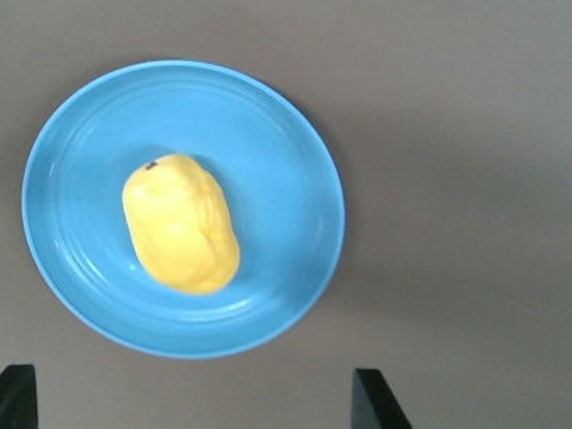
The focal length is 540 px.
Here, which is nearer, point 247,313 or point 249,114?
point 249,114

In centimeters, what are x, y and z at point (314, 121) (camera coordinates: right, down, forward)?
(1.7, -5.7, 33.1)

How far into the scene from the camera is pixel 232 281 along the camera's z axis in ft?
1.175

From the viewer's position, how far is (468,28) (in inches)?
12.41

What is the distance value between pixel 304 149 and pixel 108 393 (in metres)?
0.239

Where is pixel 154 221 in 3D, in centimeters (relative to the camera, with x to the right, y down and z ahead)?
(-7.3, 0.4, 29.4)

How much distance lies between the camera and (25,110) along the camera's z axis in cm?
31.9

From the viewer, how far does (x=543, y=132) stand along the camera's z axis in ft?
1.118

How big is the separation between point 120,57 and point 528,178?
264mm

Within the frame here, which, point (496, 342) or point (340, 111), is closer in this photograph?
point (340, 111)

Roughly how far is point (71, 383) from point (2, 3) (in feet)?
0.891

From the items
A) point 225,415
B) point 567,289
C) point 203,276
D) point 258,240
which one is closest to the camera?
point 203,276

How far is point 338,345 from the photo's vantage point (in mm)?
391

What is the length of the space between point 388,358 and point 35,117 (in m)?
0.291

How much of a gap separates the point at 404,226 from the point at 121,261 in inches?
7.40

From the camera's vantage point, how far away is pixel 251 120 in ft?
1.052

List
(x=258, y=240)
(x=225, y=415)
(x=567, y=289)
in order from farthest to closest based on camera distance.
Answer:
(x=225, y=415), (x=567, y=289), (x=258, y=240)

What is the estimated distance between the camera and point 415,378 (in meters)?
0.404

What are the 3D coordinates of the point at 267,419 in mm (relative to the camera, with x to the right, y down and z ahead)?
(-15, 154, 413)

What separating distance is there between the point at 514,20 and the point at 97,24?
24.2 cm

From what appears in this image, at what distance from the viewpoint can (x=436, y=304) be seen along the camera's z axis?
38.2 centimetres

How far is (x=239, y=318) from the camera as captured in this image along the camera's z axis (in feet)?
1.194

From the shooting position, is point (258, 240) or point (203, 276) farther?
point (258, 240)
